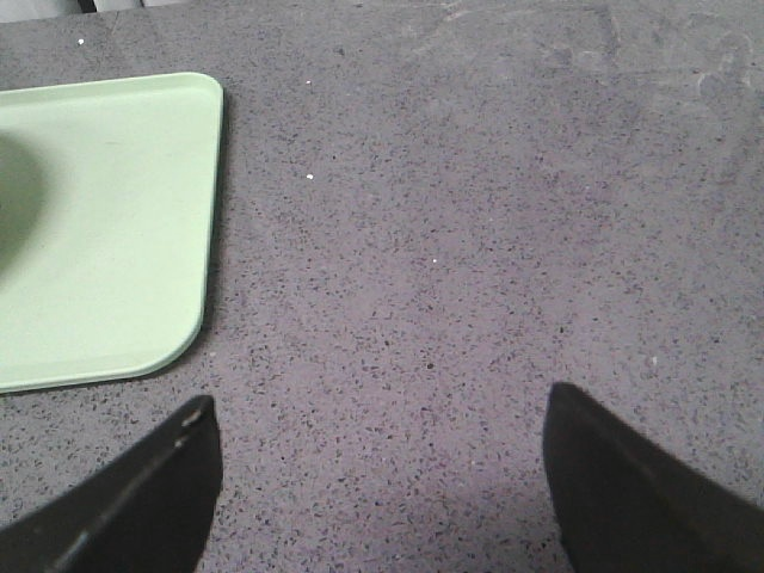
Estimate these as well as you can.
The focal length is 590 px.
So is the tray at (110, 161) left of the fingers, or right of them? -> Looks like left.
How far does the hand need to go straight ahead to be even with the tray? (in millimetres) -> Looks like 324 mm.
